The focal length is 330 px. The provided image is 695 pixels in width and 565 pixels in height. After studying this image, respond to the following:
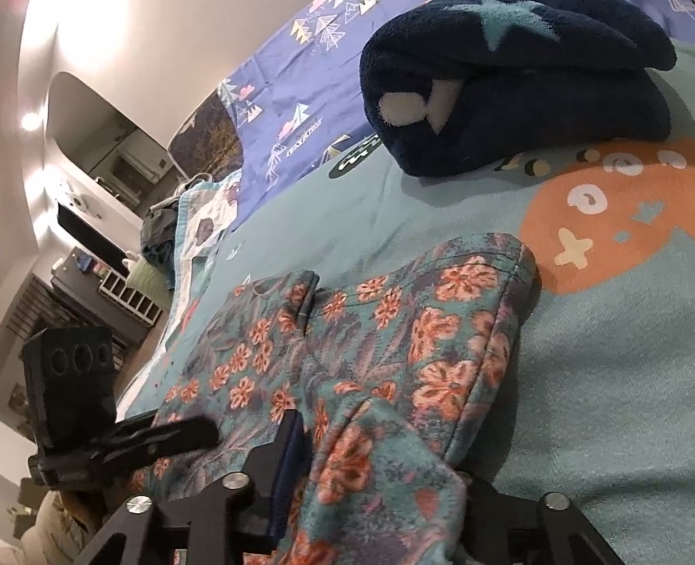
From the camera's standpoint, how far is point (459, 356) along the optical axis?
0.089 m

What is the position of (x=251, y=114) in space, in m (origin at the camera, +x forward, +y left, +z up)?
(1.097, 0.356, 0.649)

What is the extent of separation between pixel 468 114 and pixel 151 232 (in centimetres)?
132.8

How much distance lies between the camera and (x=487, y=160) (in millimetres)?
167

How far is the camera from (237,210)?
3.436 feet

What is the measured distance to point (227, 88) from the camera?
1103mm

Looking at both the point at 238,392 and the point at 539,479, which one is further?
the point at 238,392

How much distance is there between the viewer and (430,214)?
17.5 cm

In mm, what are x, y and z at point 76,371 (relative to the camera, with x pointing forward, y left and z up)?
(168, 193, -54)

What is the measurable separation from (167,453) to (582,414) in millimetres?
183

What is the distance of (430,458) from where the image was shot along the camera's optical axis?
0.237 ft

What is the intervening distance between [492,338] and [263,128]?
3.880ft

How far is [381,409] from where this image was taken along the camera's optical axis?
3.51 inches

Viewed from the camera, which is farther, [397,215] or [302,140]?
[302,140]

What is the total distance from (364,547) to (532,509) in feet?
0.142

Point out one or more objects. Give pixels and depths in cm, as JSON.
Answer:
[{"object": "folded navy fleece", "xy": [515, 76], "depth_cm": 12.8}]

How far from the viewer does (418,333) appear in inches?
4.23

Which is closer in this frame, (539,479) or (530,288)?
(539,479)
